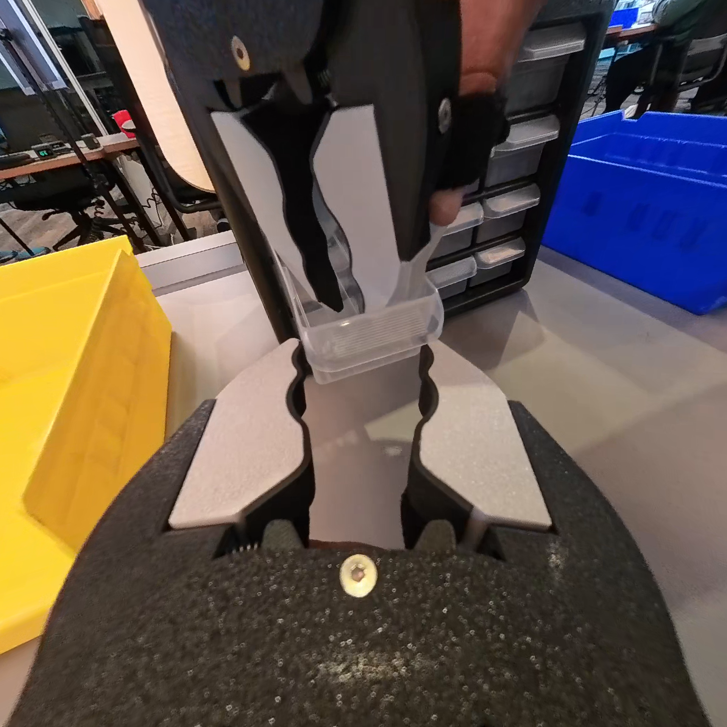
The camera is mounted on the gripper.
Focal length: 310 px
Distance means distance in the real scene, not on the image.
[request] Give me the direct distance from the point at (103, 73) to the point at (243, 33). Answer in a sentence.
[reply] The direct distance between the point at (103, 73) and the point at (243, 33) works out to 639.3 cm.
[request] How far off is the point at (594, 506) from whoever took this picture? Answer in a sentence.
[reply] Looking through the camera, the point at (594, 506) is about 6.3 cm away.
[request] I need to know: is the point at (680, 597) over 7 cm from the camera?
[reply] Yes.
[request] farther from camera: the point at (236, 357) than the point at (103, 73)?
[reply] No.
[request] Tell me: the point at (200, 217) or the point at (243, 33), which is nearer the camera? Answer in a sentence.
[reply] Of the point at (200, 217) and the point at (243, 33), nearest the camera position is the point at (243, 33).
